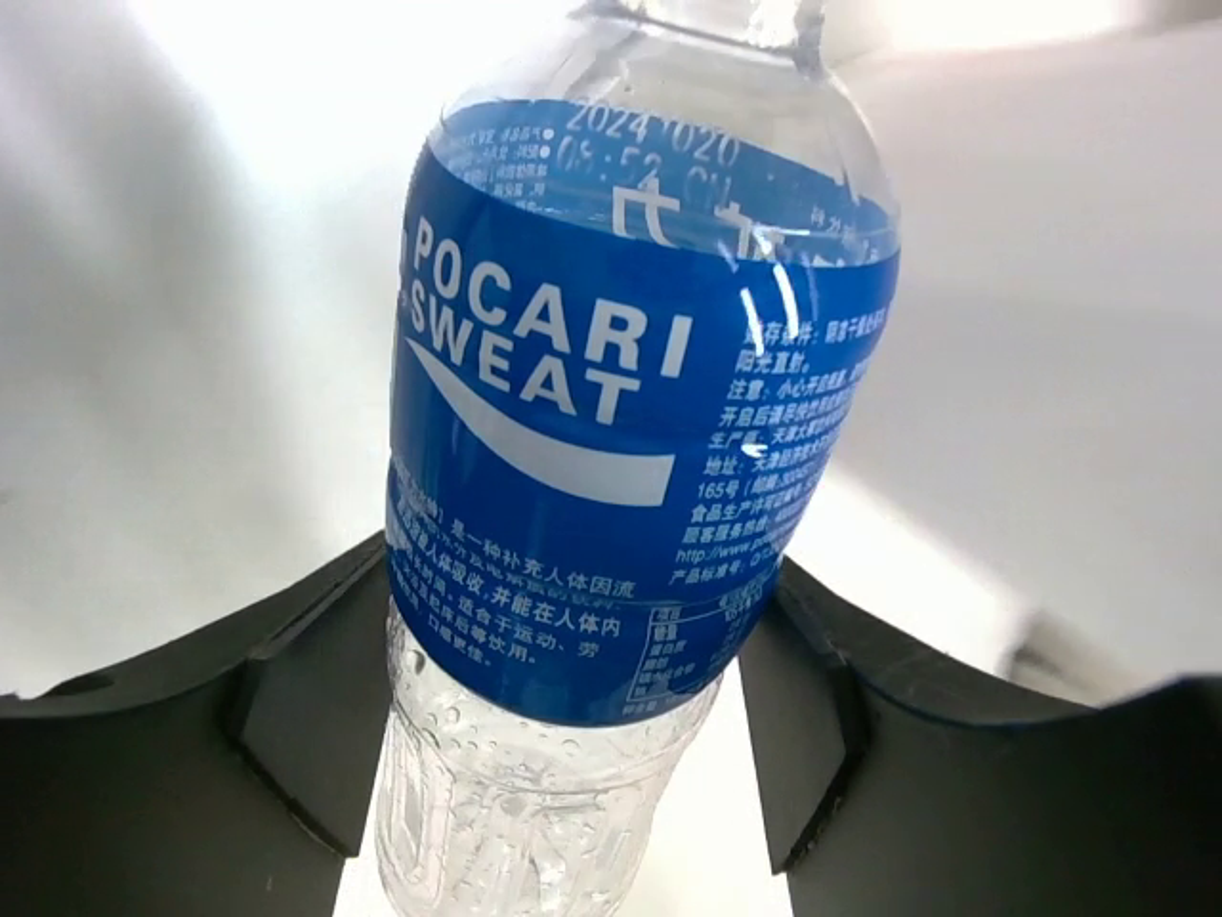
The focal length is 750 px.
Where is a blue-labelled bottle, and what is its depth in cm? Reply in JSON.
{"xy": [652, 239], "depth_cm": 7.1}
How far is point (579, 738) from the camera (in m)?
0.106
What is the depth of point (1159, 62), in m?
0.197
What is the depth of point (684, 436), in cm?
8.0
